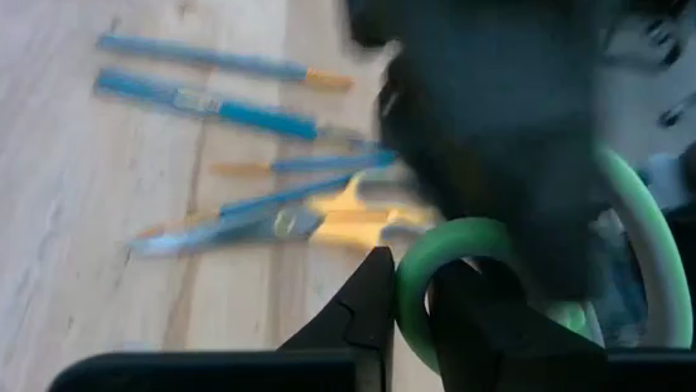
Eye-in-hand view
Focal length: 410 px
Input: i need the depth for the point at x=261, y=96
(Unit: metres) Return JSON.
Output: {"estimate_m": 0.282}
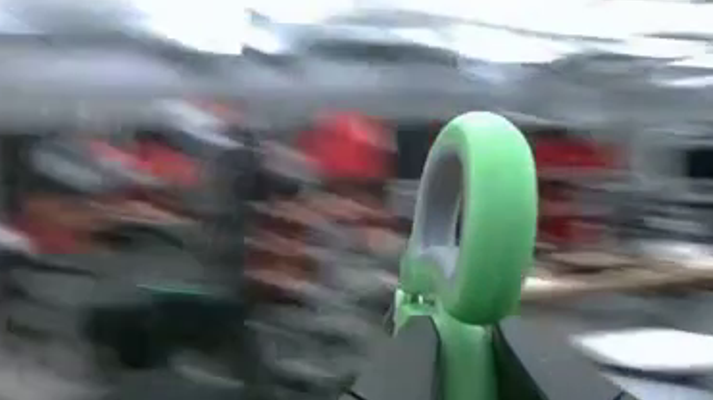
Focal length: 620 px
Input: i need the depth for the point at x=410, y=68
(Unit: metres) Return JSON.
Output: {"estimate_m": 4.506}
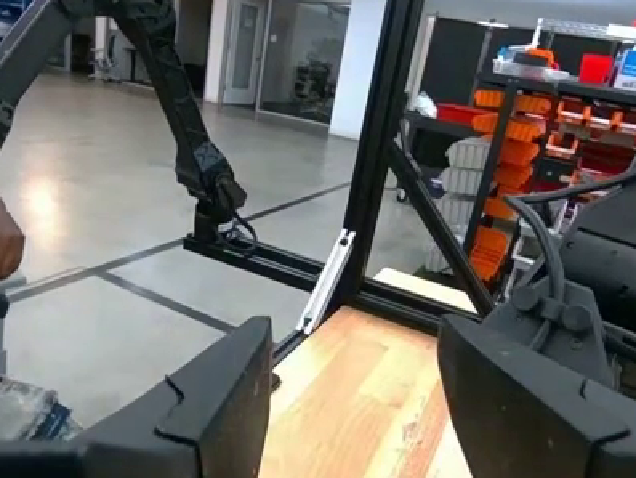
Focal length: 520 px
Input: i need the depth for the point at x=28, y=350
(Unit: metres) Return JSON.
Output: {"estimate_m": 1.844}
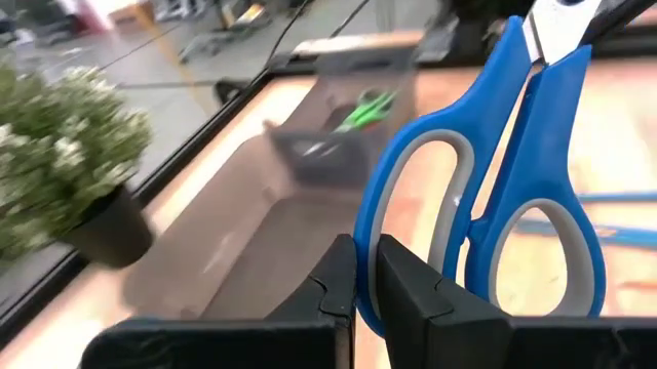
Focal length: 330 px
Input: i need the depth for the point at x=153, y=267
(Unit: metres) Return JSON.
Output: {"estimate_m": 0.247}
